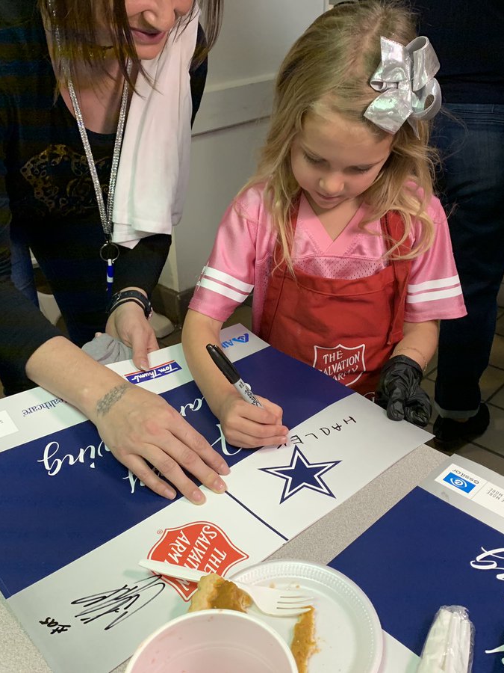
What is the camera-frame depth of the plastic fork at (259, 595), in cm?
52.1
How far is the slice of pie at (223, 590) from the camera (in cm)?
49.8
